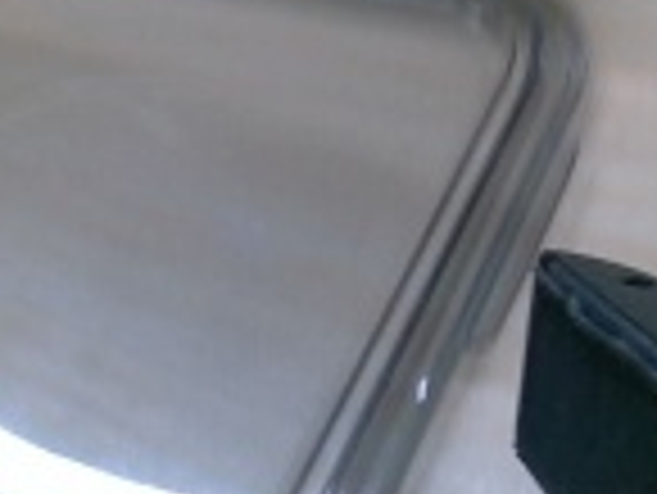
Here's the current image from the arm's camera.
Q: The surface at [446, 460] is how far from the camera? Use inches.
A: 5.7 inches
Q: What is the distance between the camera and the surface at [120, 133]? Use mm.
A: 189 millimetres
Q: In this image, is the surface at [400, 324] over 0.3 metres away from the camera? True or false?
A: false
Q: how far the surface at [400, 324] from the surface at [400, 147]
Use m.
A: 0.035 metres
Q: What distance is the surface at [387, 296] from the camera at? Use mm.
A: 161 millimetres
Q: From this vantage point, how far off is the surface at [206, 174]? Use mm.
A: 180 millimetres
